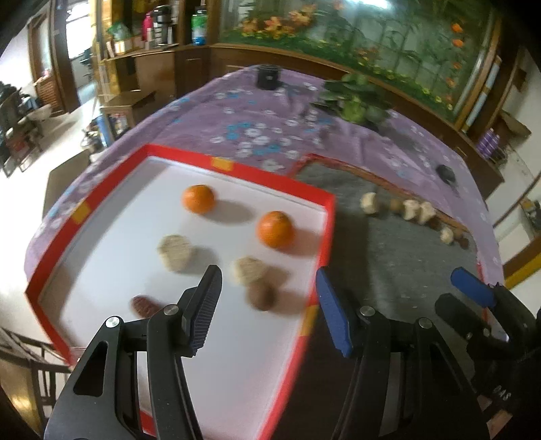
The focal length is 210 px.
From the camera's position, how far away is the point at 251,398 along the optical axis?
11.4 cm

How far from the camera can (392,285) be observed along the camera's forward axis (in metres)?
0.197

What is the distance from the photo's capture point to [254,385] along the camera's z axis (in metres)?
0.121

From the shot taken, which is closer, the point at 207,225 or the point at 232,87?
the point at 207,225

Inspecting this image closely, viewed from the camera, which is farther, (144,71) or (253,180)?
(144,71)

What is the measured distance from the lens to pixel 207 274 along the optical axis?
0.344 ft

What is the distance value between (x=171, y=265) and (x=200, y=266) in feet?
0.089

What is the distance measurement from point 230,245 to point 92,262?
0.496ft

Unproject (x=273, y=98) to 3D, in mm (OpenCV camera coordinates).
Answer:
(11, -283, 423)

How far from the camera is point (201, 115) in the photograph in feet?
1.127

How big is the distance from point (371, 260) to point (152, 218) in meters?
0.244

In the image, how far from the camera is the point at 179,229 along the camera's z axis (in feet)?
0.640

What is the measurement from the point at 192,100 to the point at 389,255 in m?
0.449

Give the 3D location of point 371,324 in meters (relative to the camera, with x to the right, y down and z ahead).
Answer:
(0.040, 0.040, 0.067)

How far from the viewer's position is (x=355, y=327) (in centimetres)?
6.8

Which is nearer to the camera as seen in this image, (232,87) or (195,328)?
(195,328)

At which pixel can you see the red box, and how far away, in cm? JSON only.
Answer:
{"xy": [325, 199], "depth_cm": 22.2}

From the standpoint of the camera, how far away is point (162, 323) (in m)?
0.065
